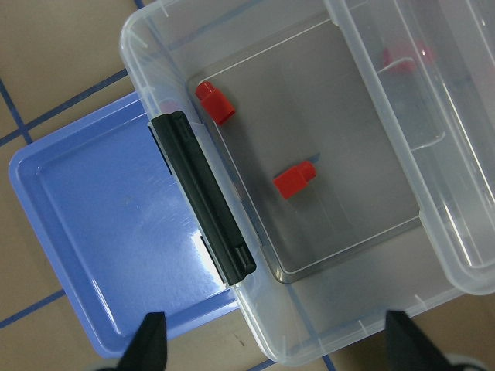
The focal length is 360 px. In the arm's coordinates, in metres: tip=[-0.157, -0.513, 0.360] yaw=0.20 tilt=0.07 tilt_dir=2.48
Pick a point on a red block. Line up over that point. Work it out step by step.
Red block: at (292, 181)
Going straight down, the gripper lands at: (269, 213)
Error right in the image ≈ 0.031 m
Error up in the image ≈ 0.048 m
Image right, in the arm's axes = (cos(yaw), sin(yaw)) = (cos(0.20), sin(0.20)) = (0.980, 0.199)
Image up, in the arm's axes = (-sin(yaw), cos(yaw)) = (-0.199, 0.980)
Move = error right · image right + error up · image up = 0.031 · (0.980, 0.199) + 0.048 · (-0.199, 0.980) = (0.021, 0.053) m
Goal = tip + move = (-0.157, -0.513) + (0.021, 0.053) = (-0.136, -0.460) m
Length of the move = √(0.021² + 0.053²) = 0.057 m
Lined up to begin with (within 0.02 m)? 0.057 ≥ 0.02, so no
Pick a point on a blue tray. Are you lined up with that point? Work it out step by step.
Blue tray: at (110, 216)
Going straight down, the gripper lands at: (269, 213)
Error right in the image ≈ -0.233 m
Error up in the image ≈ -0.003 m
Image right, in the arm's axes = (cos(yaw), sin(yaw)) = (cos(0.20), sin(0.20)) = (0.980, 0.199)
Image up, in the arm's axes = (-sin(yaw), cos(yaw)) = (-0.199, 0.980)
Move = error right · image right + error up · image up = -0.233 · (0.980, 0.199) + (-0.003) · (-0.199, 0.980) = (-0.228, -0.049) m
Goal = tip + move = (-0.157, -0.513) + (-0.228, -0.049) = (-0.385, -0.562) m
Length of the move = √((-0.228)² + (-0.049)²) = 0.233 m
Lined up (within 0.02 m)? 0.233 ≥ 0.02, so no
